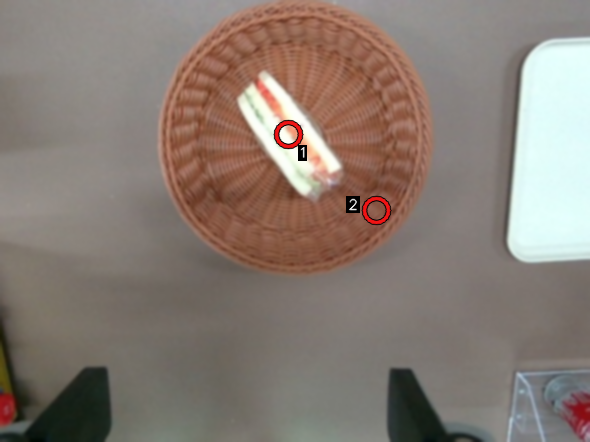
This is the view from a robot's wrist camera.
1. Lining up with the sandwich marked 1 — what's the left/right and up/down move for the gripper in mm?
The move is 15 millimetres to the right and 88 millimetres up.
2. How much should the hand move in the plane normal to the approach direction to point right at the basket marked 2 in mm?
118 millimetres to the right and 2 millimetres up in the gripper's own frame.
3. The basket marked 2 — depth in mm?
It's roughly 555 millimetres from the lens.
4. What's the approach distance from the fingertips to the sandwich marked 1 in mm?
321 millimetres along the approach axis.
